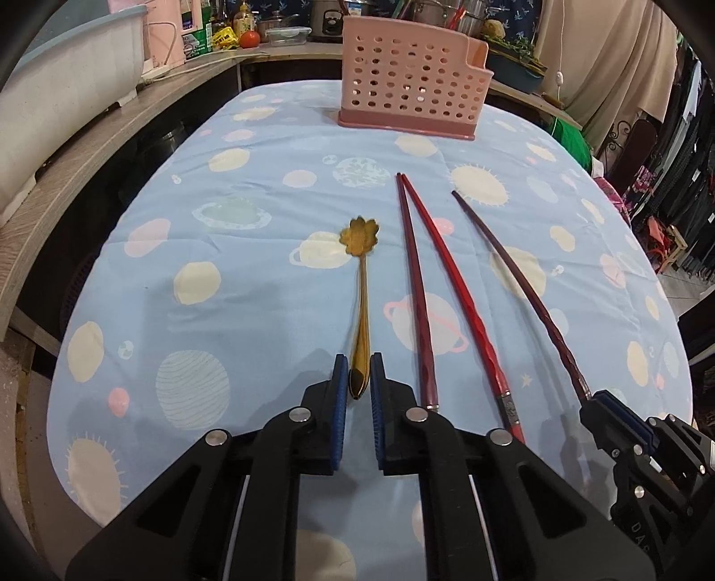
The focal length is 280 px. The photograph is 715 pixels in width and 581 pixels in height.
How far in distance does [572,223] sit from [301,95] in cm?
43.3

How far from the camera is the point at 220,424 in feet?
0.37

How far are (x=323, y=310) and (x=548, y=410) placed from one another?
15.3cm

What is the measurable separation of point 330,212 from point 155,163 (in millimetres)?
520

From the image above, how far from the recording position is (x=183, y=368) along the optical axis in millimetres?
126

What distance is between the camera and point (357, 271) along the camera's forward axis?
0.565 ft

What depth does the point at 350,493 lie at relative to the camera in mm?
102

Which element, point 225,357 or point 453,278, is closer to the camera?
point 225,357

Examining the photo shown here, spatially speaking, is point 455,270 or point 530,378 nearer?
point 530,378

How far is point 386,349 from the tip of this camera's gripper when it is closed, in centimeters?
2.1

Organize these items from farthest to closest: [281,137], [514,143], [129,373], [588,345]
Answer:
[514,143] → [281,137] → [588,345] → [129,373]

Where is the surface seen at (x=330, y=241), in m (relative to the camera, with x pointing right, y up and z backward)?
(-0.019, 0.033, -0.184)

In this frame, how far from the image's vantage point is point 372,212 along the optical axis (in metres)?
0.20

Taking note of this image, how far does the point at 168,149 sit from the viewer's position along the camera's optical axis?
426 mm

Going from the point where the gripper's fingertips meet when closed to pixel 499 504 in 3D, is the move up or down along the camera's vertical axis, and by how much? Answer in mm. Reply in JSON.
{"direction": "down", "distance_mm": 19}

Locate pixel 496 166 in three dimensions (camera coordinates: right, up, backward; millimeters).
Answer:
(163, 146, -272)

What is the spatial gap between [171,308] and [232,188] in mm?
120

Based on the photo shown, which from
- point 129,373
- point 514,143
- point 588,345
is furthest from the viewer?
point 514,143

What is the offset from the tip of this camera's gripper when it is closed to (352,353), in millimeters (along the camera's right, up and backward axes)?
(-3, 1, -12)

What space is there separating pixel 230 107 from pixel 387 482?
49.6 cm

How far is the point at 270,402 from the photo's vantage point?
12.4 cm

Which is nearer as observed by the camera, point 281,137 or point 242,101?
point 281,137

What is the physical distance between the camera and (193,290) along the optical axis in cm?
15.3

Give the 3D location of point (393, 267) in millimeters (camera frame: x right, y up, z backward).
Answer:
(22, 15, -176)

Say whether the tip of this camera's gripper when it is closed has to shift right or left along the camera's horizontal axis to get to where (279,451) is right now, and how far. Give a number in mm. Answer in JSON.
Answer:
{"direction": "left", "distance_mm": 21}

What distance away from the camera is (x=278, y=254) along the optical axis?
0.17 meters

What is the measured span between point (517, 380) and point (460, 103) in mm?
315
